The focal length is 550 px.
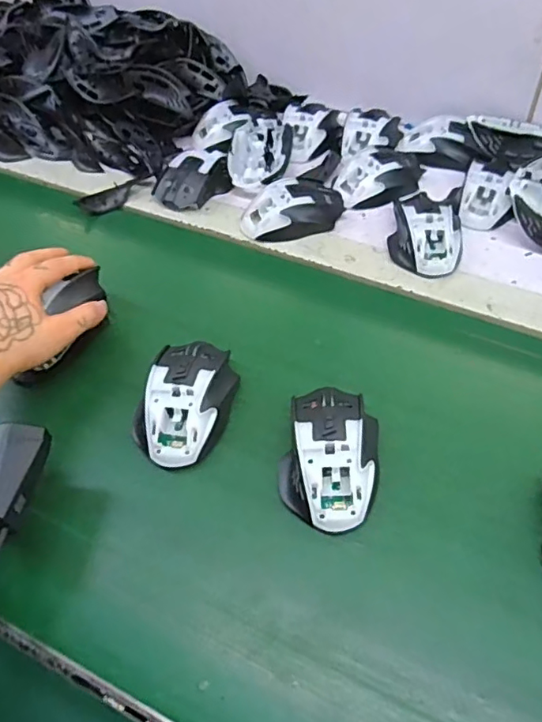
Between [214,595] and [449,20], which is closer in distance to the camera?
[214,595]

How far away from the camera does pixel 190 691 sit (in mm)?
347

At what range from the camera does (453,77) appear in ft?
2.120

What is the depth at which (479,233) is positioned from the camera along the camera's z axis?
0.584 meters

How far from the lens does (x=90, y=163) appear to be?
27.57 inches

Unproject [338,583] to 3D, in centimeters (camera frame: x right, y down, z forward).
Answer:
(4.8, 15.5, 38.0)

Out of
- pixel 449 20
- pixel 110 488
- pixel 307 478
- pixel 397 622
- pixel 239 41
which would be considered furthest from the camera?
pixel 239 41

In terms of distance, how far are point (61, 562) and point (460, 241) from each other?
46.3 centimetres

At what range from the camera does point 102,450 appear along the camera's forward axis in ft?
1.516

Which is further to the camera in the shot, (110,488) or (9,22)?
(9,22)

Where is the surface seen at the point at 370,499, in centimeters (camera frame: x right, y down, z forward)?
(7.5, 10.4, 40.5)

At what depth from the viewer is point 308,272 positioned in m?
0.560

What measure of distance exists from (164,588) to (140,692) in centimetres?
6.6

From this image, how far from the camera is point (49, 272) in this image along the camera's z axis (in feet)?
1.572

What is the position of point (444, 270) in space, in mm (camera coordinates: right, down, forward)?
(176, -91, 545)

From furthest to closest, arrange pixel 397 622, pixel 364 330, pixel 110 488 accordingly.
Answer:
pixel 364 330, pixel 110 488, pixel 397 622

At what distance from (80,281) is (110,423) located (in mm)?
138

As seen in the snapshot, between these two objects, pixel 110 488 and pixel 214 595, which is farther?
pixel 110 488

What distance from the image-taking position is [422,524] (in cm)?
40.3

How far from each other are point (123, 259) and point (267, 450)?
0.281 metres

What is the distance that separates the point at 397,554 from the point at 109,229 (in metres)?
0.467

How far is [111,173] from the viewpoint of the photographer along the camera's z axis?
27.46 inches

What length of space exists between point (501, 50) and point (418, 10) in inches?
4.10
